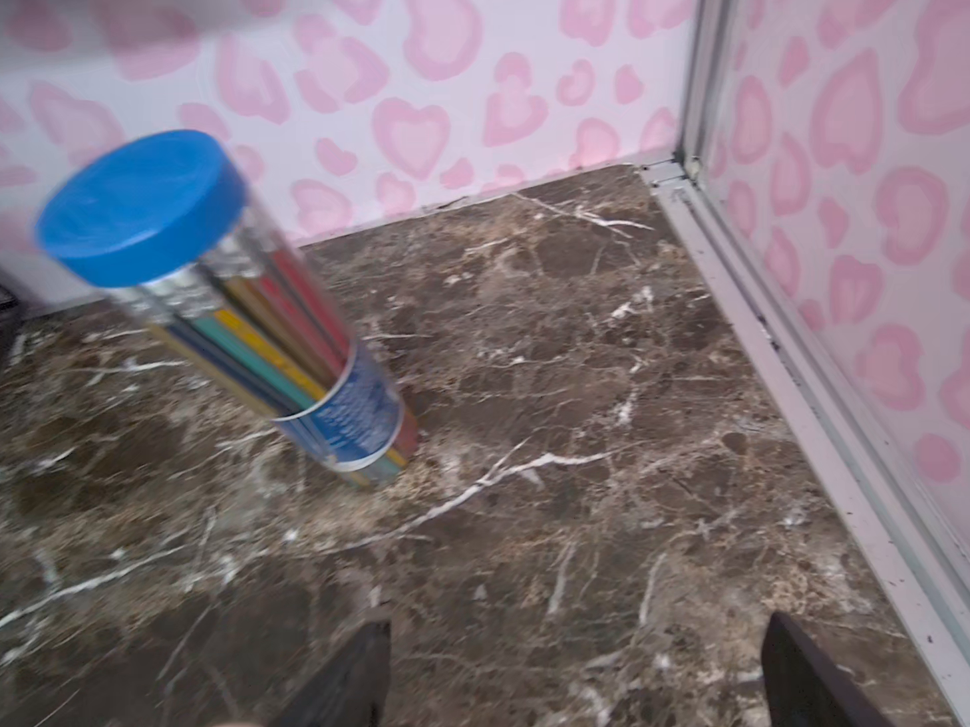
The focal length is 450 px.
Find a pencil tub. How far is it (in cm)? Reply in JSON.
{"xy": [155, 221], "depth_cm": 15.0}
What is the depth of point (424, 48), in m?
0.391
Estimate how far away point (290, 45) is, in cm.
36.8
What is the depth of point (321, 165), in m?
0.444
